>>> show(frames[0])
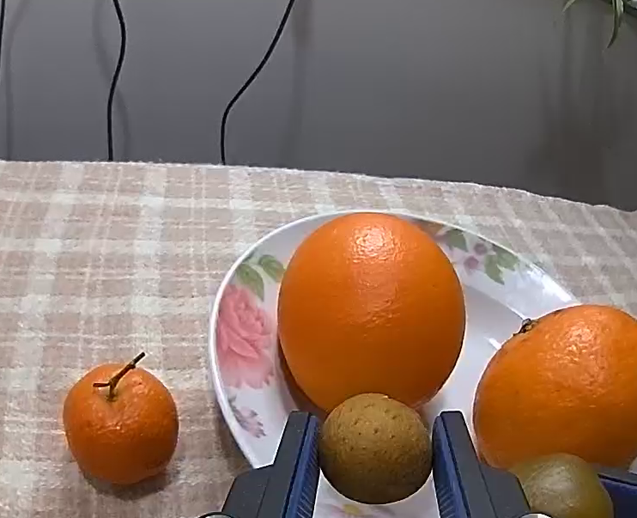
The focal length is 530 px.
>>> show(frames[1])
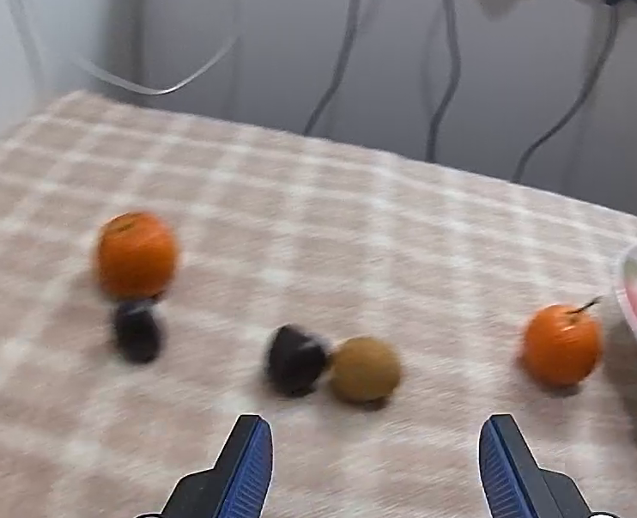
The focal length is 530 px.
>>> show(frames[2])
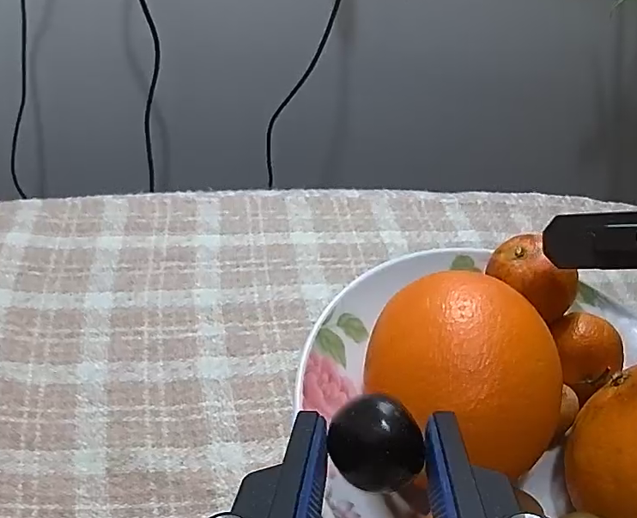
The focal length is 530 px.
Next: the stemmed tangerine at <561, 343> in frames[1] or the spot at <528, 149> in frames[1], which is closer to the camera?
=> the stemmed tangerine at <561, 343> in frames[1]
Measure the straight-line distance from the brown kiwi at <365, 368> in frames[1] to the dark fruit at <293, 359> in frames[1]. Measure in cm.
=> approximately 2.7 cm
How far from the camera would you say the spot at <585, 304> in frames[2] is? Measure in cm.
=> approximately 22.3 cm
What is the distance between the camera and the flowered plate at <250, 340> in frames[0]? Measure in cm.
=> approximately 17.9 cm
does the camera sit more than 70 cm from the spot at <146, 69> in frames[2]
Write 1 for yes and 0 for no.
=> 0
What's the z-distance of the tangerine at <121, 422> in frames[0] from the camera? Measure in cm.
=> approximately 14.0 cm
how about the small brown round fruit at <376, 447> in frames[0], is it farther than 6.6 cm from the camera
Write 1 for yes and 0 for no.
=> 1
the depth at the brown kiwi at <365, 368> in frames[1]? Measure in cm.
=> approximately 19.4 cm
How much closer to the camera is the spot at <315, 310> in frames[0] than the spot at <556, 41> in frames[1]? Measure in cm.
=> 30.8 cm
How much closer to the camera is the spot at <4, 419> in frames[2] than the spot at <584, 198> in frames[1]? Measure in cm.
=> 40.9 cm
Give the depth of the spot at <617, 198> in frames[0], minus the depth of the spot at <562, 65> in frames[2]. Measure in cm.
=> 21.7 cm
